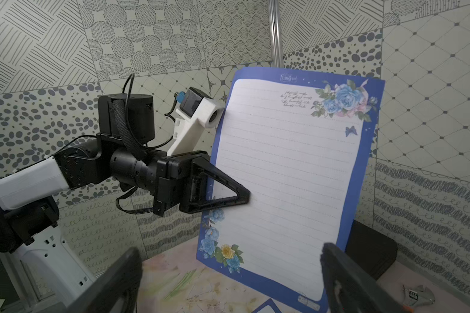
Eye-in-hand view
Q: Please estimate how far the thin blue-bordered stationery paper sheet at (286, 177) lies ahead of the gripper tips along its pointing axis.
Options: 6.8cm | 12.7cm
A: 12.7cm
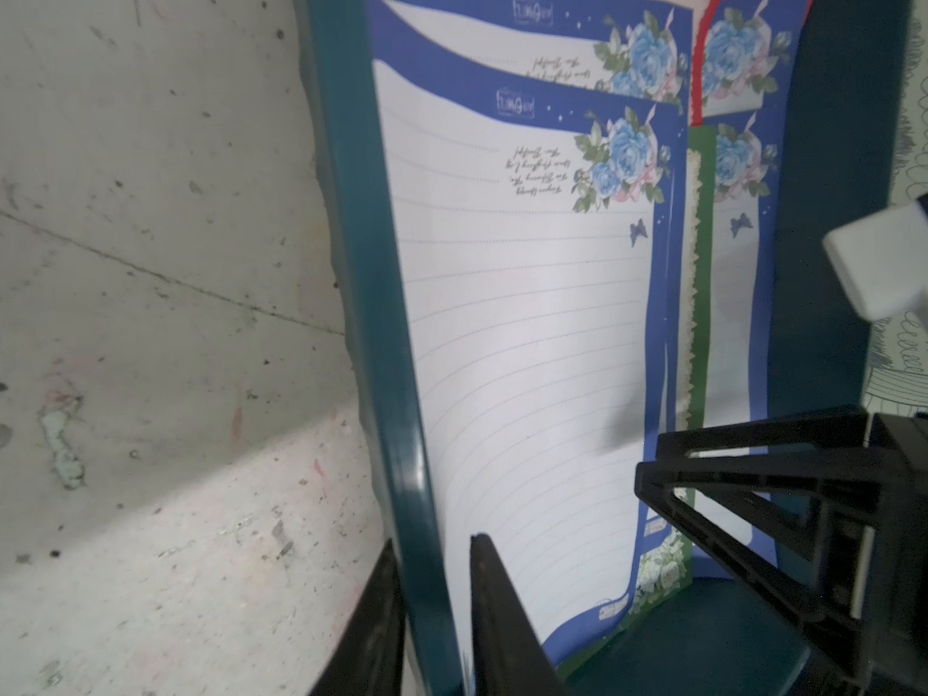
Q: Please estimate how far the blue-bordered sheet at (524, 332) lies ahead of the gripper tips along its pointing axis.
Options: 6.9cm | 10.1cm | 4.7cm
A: 6.9cm
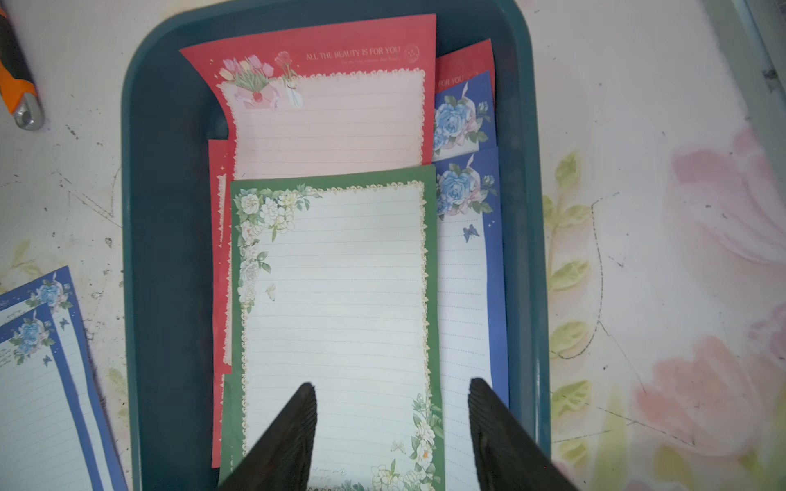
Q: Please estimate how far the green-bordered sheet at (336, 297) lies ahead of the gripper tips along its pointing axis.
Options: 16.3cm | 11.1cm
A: 11.1cm
